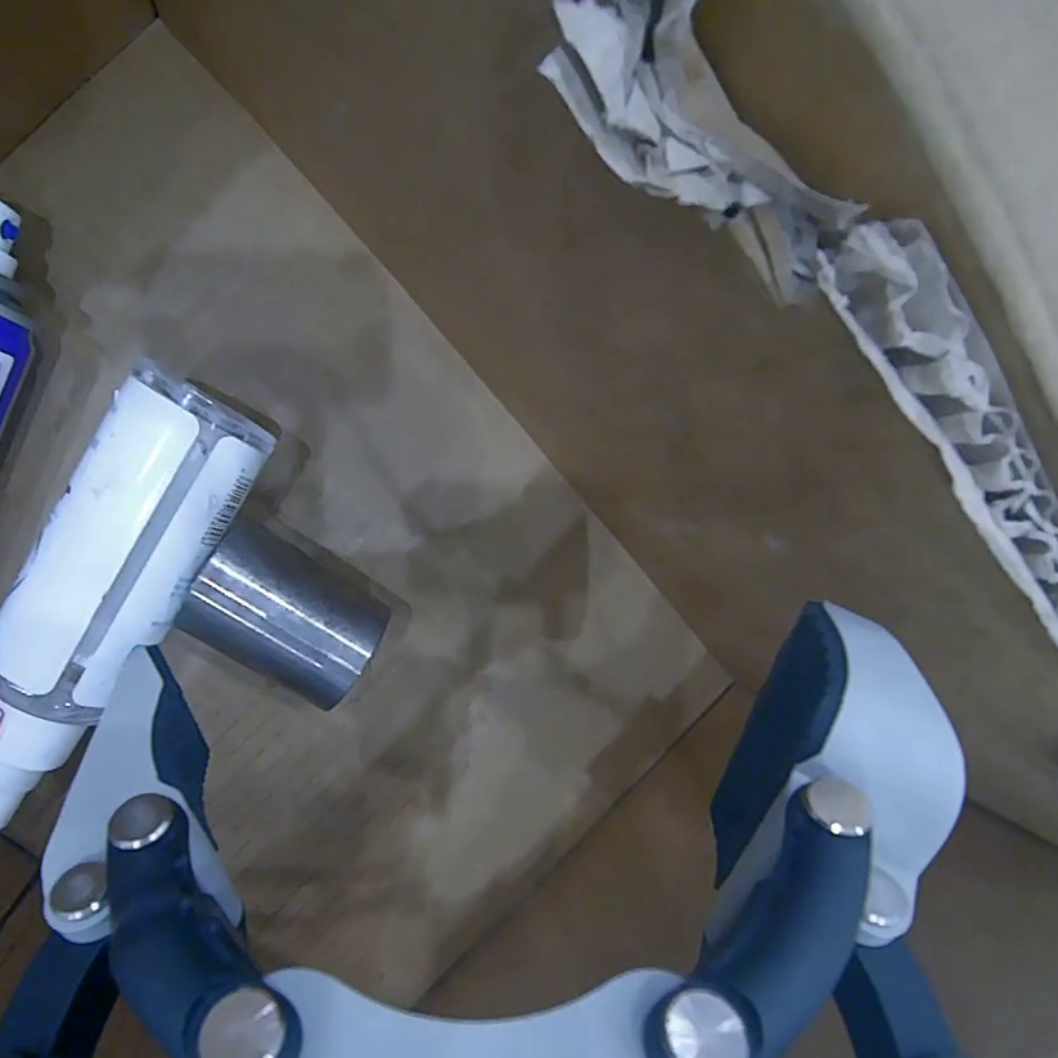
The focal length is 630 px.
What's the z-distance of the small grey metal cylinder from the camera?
17.2 cm.
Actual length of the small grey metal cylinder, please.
It's 5.1 cm long.
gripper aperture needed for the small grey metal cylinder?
About 3.5 cm.
